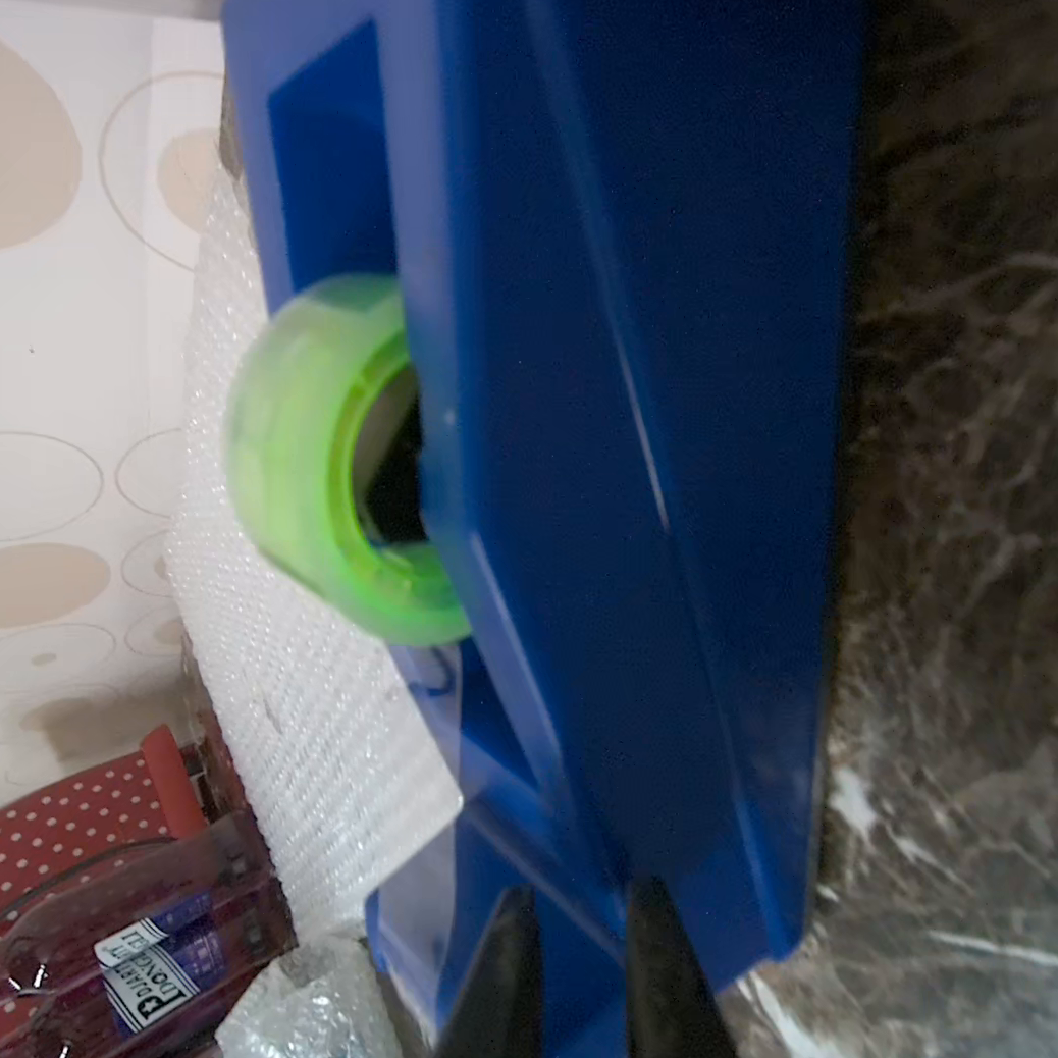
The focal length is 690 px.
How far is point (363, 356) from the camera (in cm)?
7.5
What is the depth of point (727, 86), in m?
0.075
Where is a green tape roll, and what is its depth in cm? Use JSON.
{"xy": [330, 356], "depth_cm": 7.6}
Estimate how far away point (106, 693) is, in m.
0.689
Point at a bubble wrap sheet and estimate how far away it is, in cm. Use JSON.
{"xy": [310, 1044], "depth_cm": 32.0}
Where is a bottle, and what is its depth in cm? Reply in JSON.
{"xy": [147, 895], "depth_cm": 44.9}
